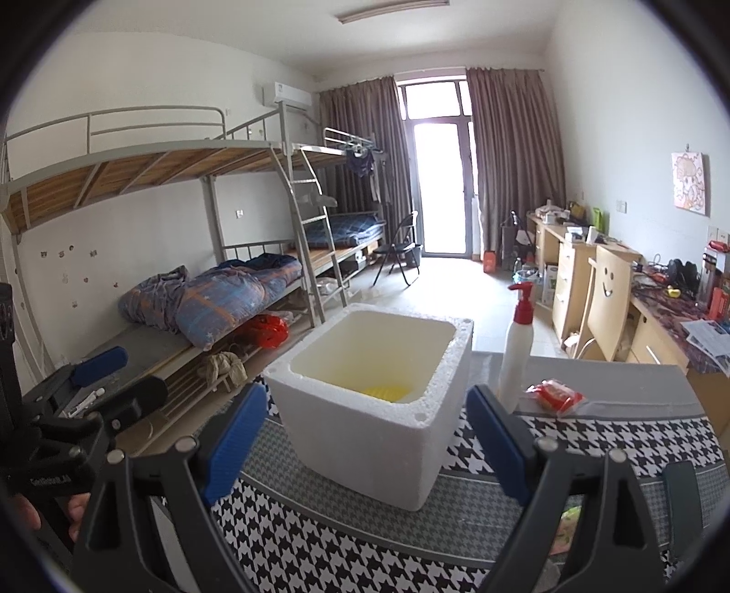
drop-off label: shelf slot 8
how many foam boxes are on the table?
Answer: There is one foam box on the table.
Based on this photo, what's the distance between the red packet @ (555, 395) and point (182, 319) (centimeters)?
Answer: 149.0 centimetres
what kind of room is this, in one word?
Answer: Dormitory
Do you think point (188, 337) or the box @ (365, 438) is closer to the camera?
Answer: The box @ (365, 438)
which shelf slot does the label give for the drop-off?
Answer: Slot 8
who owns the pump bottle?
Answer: I can't tell who owns it from the photo.
